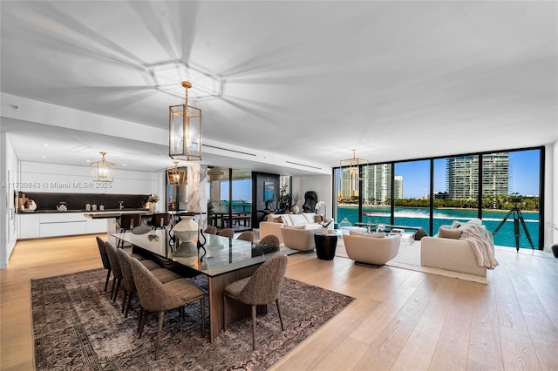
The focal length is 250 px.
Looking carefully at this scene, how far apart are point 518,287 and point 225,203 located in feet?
25.5

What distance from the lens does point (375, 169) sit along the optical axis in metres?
9.38

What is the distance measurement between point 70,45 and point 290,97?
2315 millimetres

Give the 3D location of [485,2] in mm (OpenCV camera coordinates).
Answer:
(1413, -1258, 1694)

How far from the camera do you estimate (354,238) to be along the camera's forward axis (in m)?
4.61

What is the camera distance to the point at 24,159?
734 cm

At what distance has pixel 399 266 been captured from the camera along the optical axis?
14.8 feet

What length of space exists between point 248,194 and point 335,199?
3.80 meters

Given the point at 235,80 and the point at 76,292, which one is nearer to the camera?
the point at 235,80

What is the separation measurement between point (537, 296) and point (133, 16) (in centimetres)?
545

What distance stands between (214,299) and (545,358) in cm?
285

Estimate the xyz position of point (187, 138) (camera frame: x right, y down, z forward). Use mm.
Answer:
(-971, -502, 2609)

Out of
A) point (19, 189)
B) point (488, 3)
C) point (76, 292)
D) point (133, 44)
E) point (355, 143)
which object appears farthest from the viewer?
point (19, 189)

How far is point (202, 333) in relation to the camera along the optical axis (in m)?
2.32

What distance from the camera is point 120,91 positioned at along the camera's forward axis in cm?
315

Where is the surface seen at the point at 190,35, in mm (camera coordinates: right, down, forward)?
(-733, -1246, 2049)

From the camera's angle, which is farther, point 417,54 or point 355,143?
point 355,143

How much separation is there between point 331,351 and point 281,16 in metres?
2.73

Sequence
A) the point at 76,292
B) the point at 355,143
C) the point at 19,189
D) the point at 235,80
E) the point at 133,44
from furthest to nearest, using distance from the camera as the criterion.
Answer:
the point at 19,189 → the point at 355,143 → the point at 76,292 → the point at 235,80 → the point at 133,44

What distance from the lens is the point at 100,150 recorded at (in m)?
5.66

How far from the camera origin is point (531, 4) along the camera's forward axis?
1.71 meters

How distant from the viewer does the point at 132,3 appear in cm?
172

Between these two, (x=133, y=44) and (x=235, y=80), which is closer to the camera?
(x=133, y=44)
